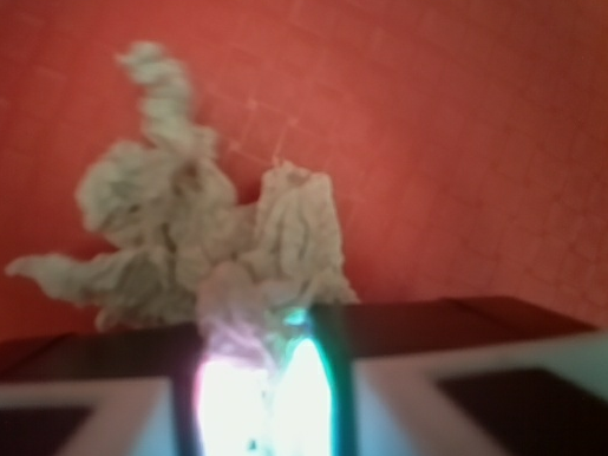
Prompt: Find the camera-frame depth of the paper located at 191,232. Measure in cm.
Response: 6.6 cm.

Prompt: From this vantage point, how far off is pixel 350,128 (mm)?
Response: 75 mm.

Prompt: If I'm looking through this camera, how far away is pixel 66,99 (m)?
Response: 0.064 m.

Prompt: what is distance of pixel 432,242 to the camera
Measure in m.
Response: 0.081 m.

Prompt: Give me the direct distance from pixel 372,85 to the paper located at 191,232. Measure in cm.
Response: 4.4 cm.

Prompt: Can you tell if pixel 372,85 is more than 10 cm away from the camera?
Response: No.

